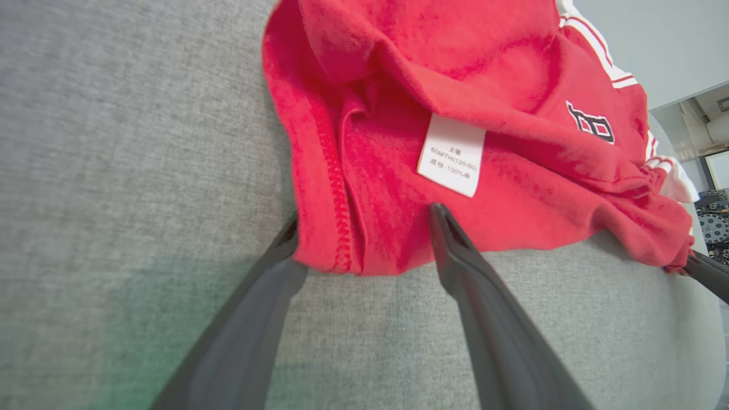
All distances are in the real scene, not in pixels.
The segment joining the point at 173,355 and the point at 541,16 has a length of 25.6 centimeters.
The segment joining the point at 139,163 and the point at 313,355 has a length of 7.6 centimeters.
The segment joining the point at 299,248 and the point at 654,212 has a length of 24.7 centimeters.
